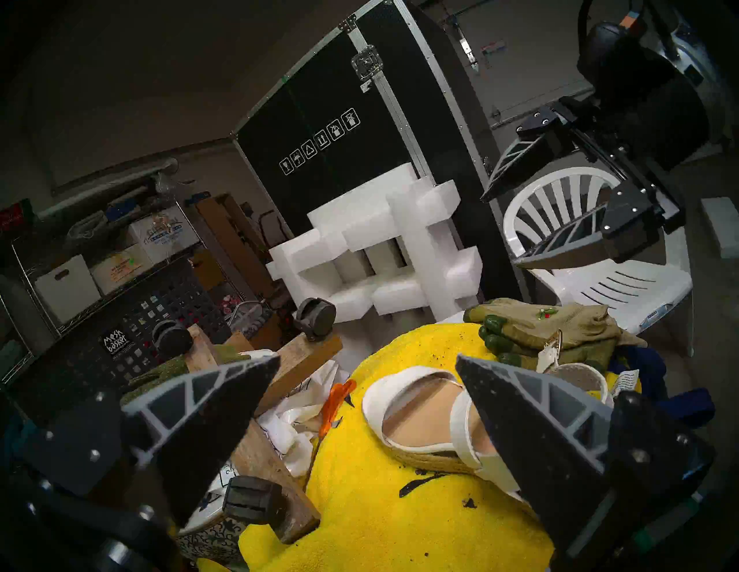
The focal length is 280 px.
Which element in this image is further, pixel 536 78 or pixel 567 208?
pixel 536 78

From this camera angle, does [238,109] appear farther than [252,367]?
Yes

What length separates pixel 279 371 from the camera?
33.8 centimetres

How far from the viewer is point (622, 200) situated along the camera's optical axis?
0.467 feet

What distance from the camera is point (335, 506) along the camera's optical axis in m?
0.23

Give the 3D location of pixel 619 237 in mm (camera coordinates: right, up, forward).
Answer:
(142, 26, 138)

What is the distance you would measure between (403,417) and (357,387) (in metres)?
0.12

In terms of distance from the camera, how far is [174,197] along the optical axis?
6.401 ft

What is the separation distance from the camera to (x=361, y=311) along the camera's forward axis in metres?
1.14

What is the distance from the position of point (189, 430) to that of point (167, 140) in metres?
3.19

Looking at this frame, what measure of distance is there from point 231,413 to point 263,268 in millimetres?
2979

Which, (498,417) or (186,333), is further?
(186,333)

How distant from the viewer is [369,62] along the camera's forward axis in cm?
95.0

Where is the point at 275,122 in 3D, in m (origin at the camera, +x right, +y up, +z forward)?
(-0.435, 0.763, 1.253)

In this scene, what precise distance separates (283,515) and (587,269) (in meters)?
1.28

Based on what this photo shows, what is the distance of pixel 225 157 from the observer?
2.93 m

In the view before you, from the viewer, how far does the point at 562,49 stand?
6.345 feet
